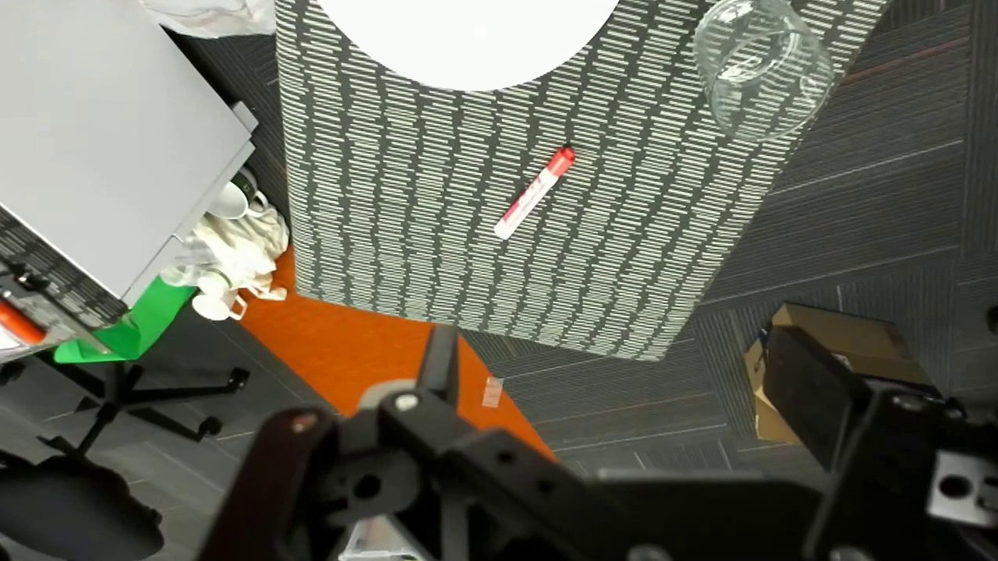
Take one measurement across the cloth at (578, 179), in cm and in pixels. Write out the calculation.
Actual size ≈ 48.0 cm
Opposite edges: (288, 179), (774, 179)
Size in pixels = 774 - 288 = 486 px
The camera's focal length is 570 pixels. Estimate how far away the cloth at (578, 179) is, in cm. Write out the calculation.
Distance from the camera = focal length × actual size / size in pixels = 570 × 48.0 / 486 = 56.3 cm
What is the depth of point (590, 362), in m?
1.638
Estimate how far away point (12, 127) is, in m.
0.759
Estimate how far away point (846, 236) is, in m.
1.253
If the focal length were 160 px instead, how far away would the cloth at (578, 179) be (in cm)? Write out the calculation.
Distance from the camera = focal length × actual size / size in pixels = 160 × 48.0 / 486 = 15.8 cm
